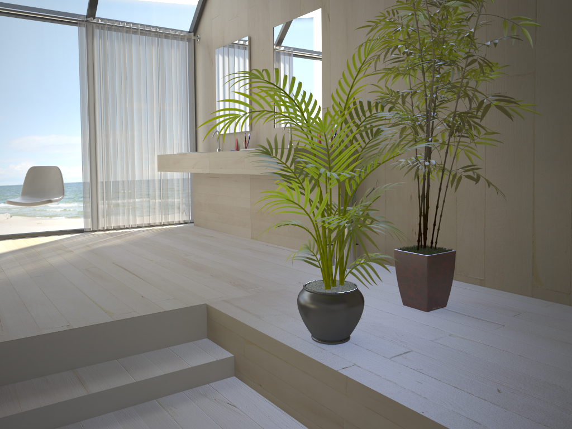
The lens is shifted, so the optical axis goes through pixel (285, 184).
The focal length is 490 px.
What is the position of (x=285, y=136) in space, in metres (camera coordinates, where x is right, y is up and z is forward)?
(-0.01, 0.41, 4.17)

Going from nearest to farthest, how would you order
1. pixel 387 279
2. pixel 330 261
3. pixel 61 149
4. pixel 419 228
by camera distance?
pixel 330 261
pixel 419 228
pixel 387 279
pixel 61 149

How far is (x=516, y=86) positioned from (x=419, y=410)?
5.85 feet

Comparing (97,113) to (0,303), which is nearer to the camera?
(0,303)

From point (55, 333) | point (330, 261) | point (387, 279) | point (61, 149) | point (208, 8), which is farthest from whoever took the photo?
point (61, 149)

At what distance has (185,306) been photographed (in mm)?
2362

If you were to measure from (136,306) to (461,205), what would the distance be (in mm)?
1819

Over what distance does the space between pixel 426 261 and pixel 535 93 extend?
3.33 ft

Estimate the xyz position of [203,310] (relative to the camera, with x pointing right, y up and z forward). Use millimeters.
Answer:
(-401, -613, 2405)

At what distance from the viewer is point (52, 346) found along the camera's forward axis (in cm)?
202

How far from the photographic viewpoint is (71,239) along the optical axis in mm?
4514

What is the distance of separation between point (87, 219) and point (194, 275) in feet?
7.49

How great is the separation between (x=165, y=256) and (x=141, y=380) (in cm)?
172

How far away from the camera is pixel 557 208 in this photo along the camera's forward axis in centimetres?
235

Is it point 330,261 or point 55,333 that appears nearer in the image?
point 330,261

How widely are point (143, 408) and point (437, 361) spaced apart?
113 centimetres

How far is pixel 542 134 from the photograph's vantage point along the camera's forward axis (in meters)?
2.40

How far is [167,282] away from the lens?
285cm

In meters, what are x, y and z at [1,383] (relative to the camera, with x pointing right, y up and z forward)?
(-1.10, -0.77, 1.92)

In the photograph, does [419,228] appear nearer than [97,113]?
Yes

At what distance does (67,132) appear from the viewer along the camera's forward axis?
46.4 ft

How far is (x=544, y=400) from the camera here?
4.64ft

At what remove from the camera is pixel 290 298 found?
2499 mm
